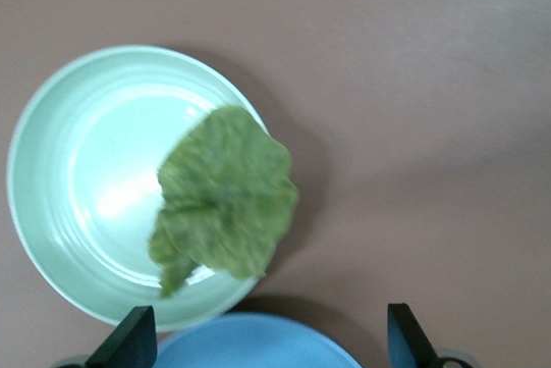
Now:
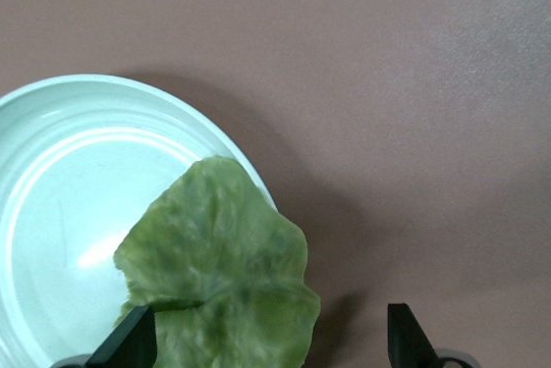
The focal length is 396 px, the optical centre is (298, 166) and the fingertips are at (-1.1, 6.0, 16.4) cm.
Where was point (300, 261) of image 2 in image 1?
[286, 168]
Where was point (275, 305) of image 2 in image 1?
[268, 199]
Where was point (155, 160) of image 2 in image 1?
[182, 108]
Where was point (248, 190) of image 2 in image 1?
[250, 127]
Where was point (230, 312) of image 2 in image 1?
[237, 208]
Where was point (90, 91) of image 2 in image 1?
[138, 59]
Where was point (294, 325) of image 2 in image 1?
[282, 210]
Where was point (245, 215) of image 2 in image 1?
[248, 143]
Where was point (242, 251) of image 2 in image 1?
[246, 167]
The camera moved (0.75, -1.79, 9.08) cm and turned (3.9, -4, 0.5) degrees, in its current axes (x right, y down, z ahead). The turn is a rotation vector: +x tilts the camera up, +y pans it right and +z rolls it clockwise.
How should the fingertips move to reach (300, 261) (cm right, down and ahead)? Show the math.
Match in image 1: (286, 168)
Lens distortion: small
Without the rotation = (286, 168) rotated by (-3.9, 4, -0.5) degrees = (314, 195)
Parallax in y = 195 - 261 = -66 px
Pixels from centre = 195 - 166 = 29 px
Depth = (focal length * move down - pixels from centre * move ahead) / parallax = (396 * (-1.79) - 29 * 9.08) / (-66) = (-708.84 - 263.32) / (-66) = -972.16 / (-66) = 14.7 cm
Right of the camera = (x - centre x) * depth / focal length = (300 - 298) * 14.7 / 396 = 0.1 cm
Down from the camera = (y - centre y) * depth / focal length = (261 - 166) * 14.7 / 396 = 3.5 cm
Offset = (right, down, depth) - fingertips = (0.1, 3.5, 14.7) - (-1.1, 6.0, 16.4) = (1.2, -2.5, -1.7) cm
Between the fingers? no
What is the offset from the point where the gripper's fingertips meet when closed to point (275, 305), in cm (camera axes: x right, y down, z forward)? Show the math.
Match in image 1: (268, 199)
Lens distortion: small
Without the rotation = (268, 199) rotated by (-3.9, 4, -0.5) degrees = (296, 226)
Parallax in y = 226 - 305 = -79 px
Pixels from centre = 226 - 166 = 60 px
Depth = (focal length * move down - pixels from centre * move ahead) / parallax = (396 * (-1.79) - 60 * 9.08) / (-79) = (-708.84 - 544.8) / (-79) = -1253.64 / (-79) = 15.9 cm
Right of the camera = (x - centre x) * depth / focal length = (275 - 298) * 15.9 / 396 = -0.9 cm
Down from the camera = (y - centre y) * depth / focal length = (305 - 166) * 15.9 / 396 = 5.6 cm
Offset = (right, down, depth) - fingertips = (-0.9, 5.6, 15.9) - (-1.1, 6.0, 16.4) = (0.2, -0.4, -0.5) cm
Between the fingers? yes
